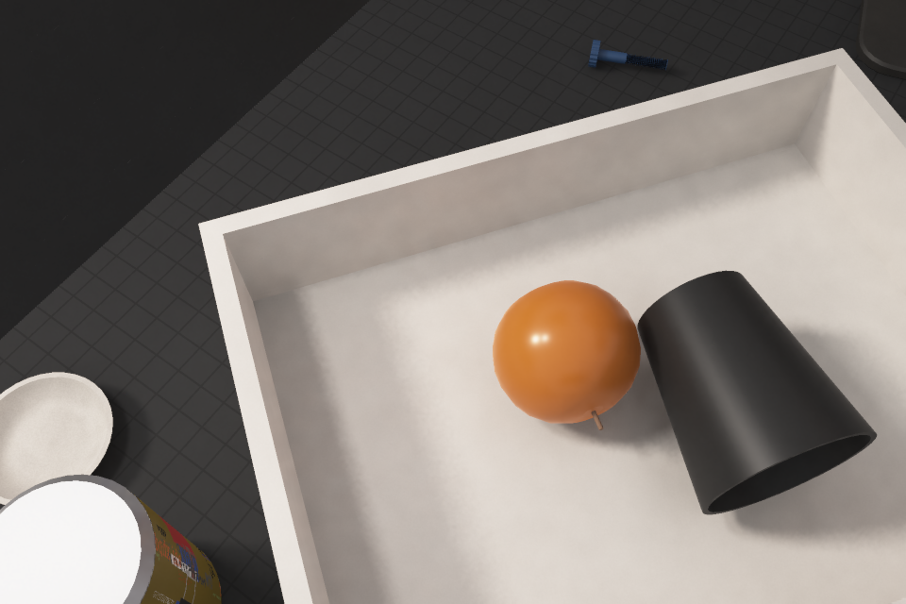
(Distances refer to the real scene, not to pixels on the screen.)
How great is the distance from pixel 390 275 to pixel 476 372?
3.35 inches

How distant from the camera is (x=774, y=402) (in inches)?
14.37

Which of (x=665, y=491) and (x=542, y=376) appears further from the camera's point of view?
(x=665, y=491)

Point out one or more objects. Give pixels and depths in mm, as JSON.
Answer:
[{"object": "bowl", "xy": [51, 430], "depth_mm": 450}, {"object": "bolt", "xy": [622, 58], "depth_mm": 582}]

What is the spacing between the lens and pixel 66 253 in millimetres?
869

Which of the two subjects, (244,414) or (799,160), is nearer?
(244,414)

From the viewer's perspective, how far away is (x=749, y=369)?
37.6 cm

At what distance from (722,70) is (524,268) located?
0.761ft

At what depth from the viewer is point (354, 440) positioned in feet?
1.467

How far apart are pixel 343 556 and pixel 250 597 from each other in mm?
50

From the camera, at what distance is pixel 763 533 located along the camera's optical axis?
16.50 inches

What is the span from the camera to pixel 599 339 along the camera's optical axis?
1.291 feet

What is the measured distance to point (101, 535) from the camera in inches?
12.42

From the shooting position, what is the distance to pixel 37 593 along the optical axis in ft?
1.000

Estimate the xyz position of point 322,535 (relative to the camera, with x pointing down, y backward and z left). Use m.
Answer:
(0.122, -0.421, 0.068)

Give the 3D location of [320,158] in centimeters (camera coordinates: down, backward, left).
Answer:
(-9.9, -55.3, 9.1)

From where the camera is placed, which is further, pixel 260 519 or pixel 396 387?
pixel 396 387

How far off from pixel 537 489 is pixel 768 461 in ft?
0.412
